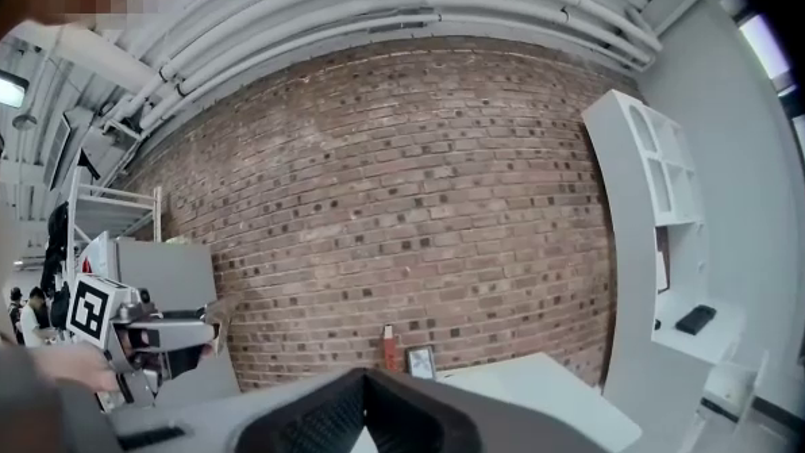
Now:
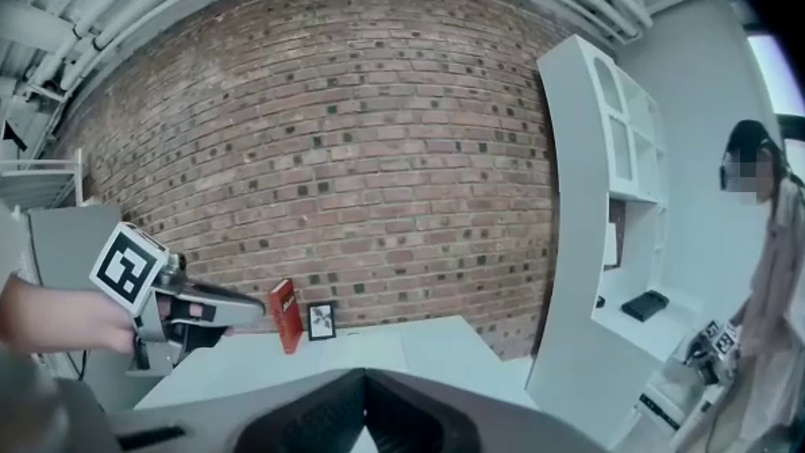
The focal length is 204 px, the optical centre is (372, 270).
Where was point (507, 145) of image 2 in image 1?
[568, 195]
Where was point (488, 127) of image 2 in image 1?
[553, 182]
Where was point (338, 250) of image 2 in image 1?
[437, 298]
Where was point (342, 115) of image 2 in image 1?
[437, 179]
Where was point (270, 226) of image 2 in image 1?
[375, 276]
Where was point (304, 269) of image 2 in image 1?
[405, 316]
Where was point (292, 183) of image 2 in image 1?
[396, 238]
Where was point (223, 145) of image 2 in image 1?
[328, 201]
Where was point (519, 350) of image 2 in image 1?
[589, 382]
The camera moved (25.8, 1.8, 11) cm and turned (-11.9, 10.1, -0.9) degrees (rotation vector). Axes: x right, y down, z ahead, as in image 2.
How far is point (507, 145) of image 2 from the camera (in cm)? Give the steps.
Same point in image 1: (568, 195)
Lens distortion: too large to triangulate
Depth ≈ 69.1 cm
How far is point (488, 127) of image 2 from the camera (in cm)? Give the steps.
Same point in image 1: (553, 182)
Lens distortion: too large to triangulate
Depth ≈ 67.0 cm
